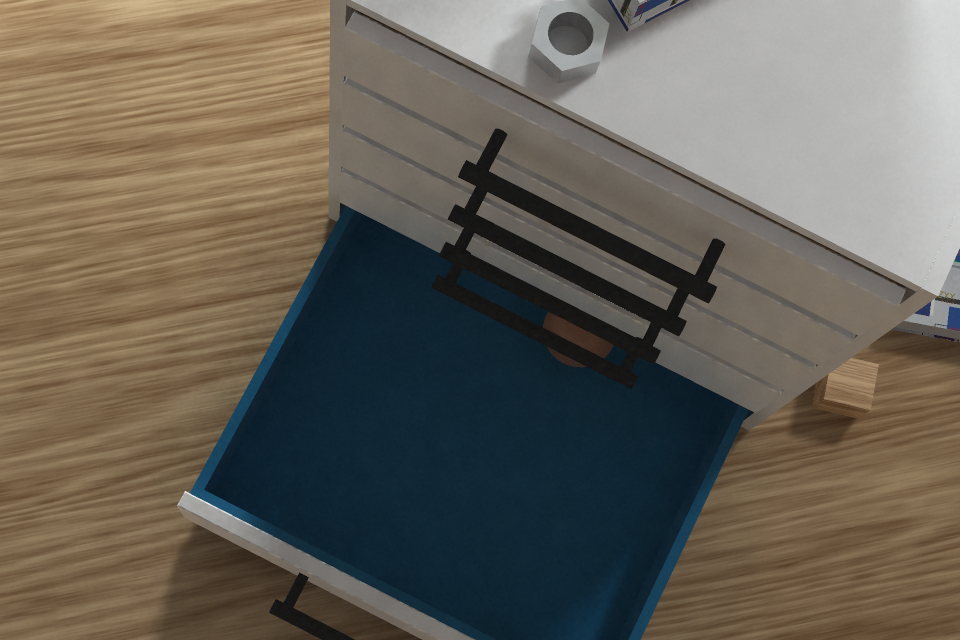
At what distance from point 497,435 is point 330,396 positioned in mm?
132

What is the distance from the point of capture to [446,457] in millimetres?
1426

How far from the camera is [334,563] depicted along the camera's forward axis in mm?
1341

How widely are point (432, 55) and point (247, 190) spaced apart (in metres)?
0.469

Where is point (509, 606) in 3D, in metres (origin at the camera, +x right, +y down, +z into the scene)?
(0.022, 0.217, 1.406)

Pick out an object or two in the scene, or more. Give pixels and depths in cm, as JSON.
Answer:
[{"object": "nut", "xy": [578, 20], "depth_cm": 101.9}]

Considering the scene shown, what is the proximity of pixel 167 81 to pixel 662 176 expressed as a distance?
587mm

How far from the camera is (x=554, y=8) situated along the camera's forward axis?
1.010 metres

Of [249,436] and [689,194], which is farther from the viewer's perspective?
[249,436]

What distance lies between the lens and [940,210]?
102.5 cm

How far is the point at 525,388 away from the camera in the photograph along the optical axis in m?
1.443

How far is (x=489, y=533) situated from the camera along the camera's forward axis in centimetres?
141.6

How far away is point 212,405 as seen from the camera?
143.3 centimetres

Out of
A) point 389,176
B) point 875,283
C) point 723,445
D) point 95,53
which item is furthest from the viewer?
point 95,53

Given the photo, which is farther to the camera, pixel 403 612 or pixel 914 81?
pixel 403 612

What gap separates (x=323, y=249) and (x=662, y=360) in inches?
10.46

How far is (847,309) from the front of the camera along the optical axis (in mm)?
1065

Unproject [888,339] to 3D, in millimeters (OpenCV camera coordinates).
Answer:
(327, 16, 1489)
